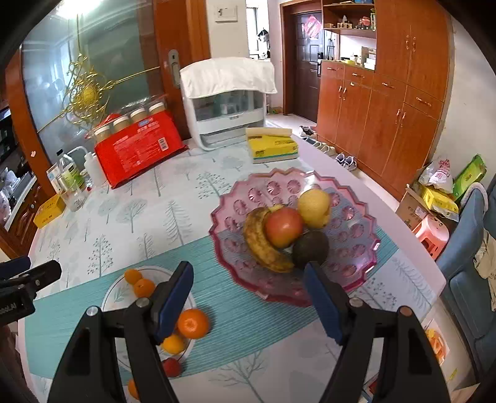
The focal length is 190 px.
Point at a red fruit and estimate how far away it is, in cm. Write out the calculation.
Location: (285, 223)
Edge pixels: (266, 235), (302, 219)
Apparent span = √((302 − 266)² + (235 − 219)²) = 39 px
True span ≈ 6.5 cm
Depth = focal length × true span / apparent span = 190 × 6.5 / 39 = 31.7 cm
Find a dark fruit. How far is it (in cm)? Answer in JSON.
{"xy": [310, 246], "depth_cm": 26.9}
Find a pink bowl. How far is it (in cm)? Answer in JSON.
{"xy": [353, 242], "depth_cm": 28.3}
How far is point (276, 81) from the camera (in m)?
2.71
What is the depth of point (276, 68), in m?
2.53
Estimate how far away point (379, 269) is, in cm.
27.9
